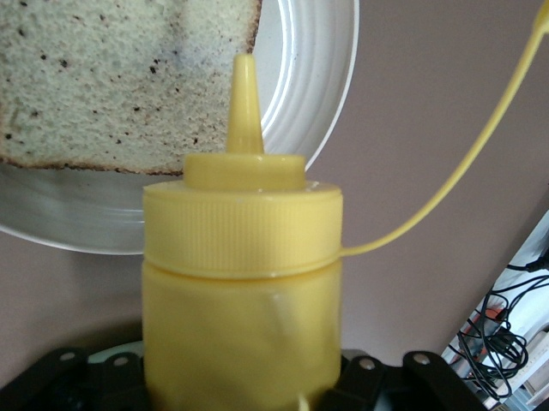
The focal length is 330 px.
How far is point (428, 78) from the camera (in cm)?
23.1
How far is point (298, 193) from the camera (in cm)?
7.6
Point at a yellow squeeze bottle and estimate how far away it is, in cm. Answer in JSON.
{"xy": [243, 265], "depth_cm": 7.1}
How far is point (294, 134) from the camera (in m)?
0.195
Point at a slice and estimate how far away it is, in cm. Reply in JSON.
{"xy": [117, 86], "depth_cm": 14.4}
